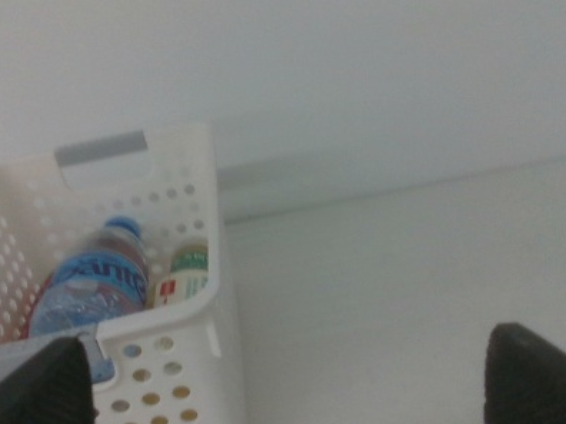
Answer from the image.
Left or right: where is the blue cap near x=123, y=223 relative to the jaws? Left
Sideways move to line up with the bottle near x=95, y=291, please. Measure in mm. 108mm to the left
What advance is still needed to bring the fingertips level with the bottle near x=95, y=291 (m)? ~0.244m
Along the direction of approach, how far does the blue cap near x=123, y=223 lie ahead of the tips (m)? ~0.385m
